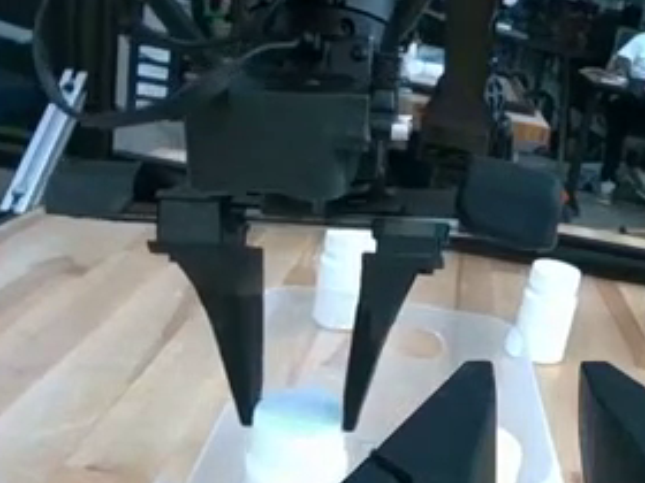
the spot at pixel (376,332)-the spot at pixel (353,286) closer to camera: spot at pixel (376,332)
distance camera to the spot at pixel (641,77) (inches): 130.9
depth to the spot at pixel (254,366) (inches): 11.8
